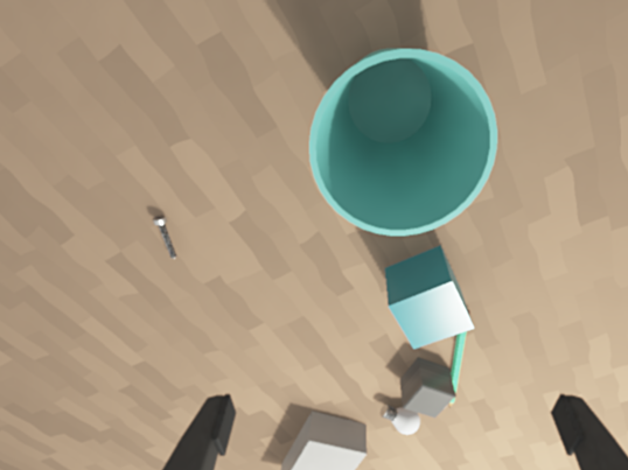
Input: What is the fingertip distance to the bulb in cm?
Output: 33.5 cm
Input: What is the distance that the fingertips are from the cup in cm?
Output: 20.5 cm
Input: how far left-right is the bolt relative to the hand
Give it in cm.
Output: Left by 16.2 cm
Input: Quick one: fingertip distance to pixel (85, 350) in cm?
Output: 39.5 cm
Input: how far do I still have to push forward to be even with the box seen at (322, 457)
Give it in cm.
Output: 15.0 cm
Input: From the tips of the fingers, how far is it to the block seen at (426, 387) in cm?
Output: 27.3 cm
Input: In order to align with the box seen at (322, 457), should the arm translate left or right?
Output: Left
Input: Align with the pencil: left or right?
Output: Right
